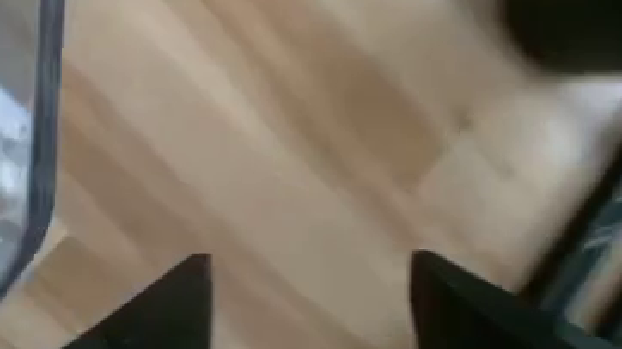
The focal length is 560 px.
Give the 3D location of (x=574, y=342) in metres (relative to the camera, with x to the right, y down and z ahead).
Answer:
(0.033, 0.021, 0.071)

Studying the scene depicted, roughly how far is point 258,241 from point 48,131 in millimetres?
108

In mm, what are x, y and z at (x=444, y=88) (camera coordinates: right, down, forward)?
(72, -47, 311)

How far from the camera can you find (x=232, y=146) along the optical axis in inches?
10.47

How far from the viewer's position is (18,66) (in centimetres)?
23.1

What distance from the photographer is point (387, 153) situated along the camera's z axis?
0.974ft

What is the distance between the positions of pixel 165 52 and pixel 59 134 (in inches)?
2.40

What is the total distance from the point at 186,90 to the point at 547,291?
22.1 centimetres

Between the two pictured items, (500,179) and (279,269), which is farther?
(500,179)

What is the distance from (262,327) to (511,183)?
16.4 centimetres

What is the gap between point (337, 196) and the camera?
28.6cm

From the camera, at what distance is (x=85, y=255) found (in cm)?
23.9

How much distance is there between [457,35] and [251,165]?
139mm

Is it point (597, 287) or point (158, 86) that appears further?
point (597, 287)

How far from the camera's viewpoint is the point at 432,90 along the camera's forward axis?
0.308m

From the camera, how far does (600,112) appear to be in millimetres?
352

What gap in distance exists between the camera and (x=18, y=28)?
231 mm

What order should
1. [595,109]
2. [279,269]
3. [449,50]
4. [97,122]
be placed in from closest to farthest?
[97,122] < [279,269] < [449,50] < [595,109]

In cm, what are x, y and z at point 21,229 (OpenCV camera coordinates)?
(-12.5, 2.4, 23.0)

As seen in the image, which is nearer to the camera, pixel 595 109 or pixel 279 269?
pixel 279 269

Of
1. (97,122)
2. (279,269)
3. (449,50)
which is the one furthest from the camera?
(449,50)

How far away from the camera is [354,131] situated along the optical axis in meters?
0.290

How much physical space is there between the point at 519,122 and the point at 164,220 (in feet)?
0.682
